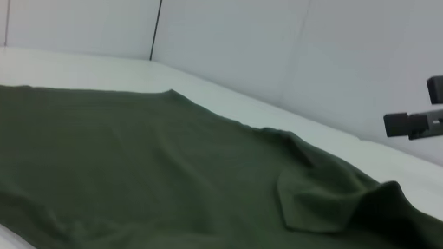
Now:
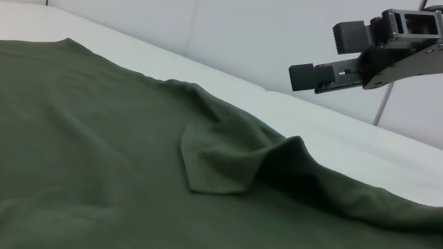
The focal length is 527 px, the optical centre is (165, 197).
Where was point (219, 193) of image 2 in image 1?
[314, 231]
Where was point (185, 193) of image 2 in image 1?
[281, 230]
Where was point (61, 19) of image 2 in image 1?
[164, 72]
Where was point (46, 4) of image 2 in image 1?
[150, 59]
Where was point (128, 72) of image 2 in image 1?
[226, 120]
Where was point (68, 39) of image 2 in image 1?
[171, 90]
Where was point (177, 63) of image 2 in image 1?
[271, 113]
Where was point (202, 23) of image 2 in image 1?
[297, 76]
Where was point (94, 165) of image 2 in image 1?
[198, 200]
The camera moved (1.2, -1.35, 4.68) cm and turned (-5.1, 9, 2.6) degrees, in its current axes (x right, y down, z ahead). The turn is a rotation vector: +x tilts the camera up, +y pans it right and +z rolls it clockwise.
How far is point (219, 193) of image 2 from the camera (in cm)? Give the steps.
Match in image 1: (314, 231)
Lens distortion: small
Without the rotation = (314, 231) rotated by (5.1, -9, -2.6) degrees = (228, 179)
Disparity in y = 179 − 193 = -14 px
Pixels from centre = 179 − 197 = -18 px
Depth = (focal length × move down − pixels from centre × move ahead) / disparity = (527 × (-1.35) − (-18) × 4.68) / (-14) = (-711.45 − (-84.24)) / (-14) = -627.21 / (-14) = 44.8 cm
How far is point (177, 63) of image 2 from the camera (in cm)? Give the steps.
Match in image 1: (271, 113)
Lens distortion: small
Without the rotation = (271, 113) rotated by (5.1, -9, -2.6) degrees = (183, 63)
Disparity in x = 183 − 177 = 6 px, too small to triangulate
Depth ≈ 96.0 cm
